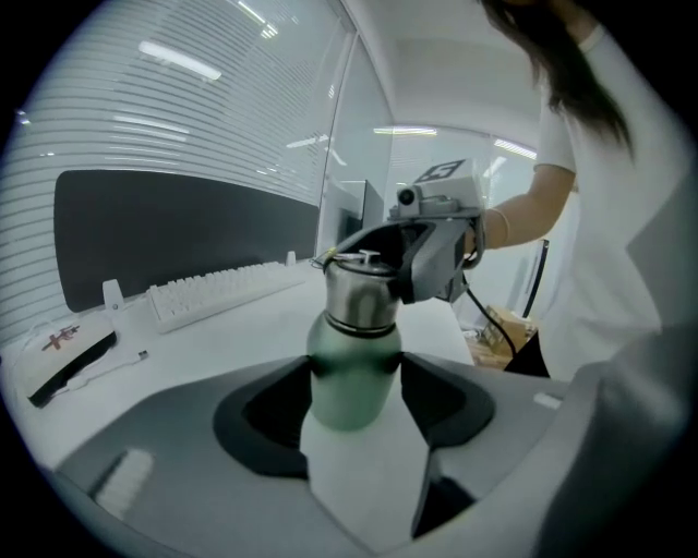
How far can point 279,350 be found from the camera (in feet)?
0.646

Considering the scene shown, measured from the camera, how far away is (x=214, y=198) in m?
0.300

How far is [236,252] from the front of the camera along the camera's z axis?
394 mm

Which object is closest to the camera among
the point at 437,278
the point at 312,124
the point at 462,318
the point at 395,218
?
the point at 437,278

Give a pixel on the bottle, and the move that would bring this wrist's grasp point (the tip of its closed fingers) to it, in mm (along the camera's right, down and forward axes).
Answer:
(350,393), offset (-8, 15, -27)

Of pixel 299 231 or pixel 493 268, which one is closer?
pixel 299 231

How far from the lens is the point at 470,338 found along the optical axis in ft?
4.836

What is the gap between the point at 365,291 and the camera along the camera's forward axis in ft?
0.252

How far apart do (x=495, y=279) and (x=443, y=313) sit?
6.173 feet

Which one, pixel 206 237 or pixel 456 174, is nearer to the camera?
pixel 456 174

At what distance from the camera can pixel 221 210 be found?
0.328 metres

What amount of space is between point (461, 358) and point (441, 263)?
21.9cm

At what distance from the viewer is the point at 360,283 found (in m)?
0.076

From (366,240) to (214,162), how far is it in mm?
456

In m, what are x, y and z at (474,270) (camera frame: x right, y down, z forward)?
(1.432, -0.059, 1.643)

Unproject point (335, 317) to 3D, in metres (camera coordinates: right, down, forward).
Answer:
(-0.008, 0.022, 0.085)

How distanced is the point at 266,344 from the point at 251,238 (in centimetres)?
35.6

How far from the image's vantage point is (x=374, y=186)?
1.462 meters
